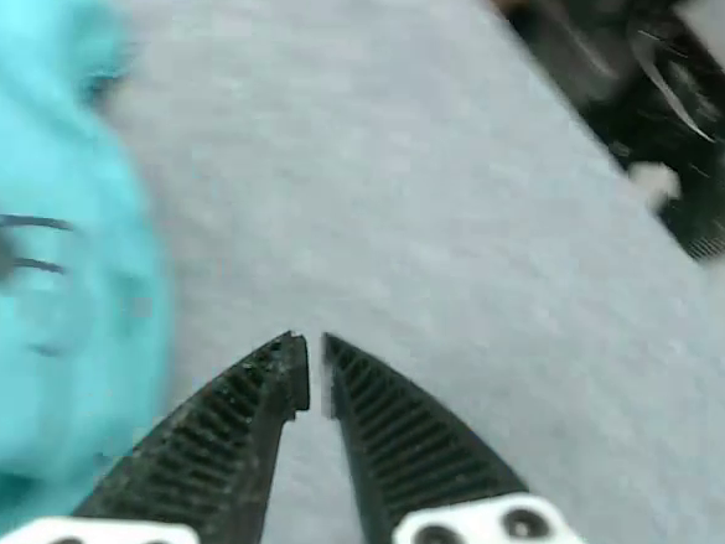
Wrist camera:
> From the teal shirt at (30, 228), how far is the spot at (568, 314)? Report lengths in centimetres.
approximately 26.4 centimetres
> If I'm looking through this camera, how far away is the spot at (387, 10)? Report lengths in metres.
approximately 0.300 metres
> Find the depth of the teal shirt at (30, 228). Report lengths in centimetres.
approximately 18.7 centimetres
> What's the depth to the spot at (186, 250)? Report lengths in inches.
approximately 9.5 inches
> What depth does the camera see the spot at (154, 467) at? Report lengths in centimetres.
approximately 8.9 centimetres
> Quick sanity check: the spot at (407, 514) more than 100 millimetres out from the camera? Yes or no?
no
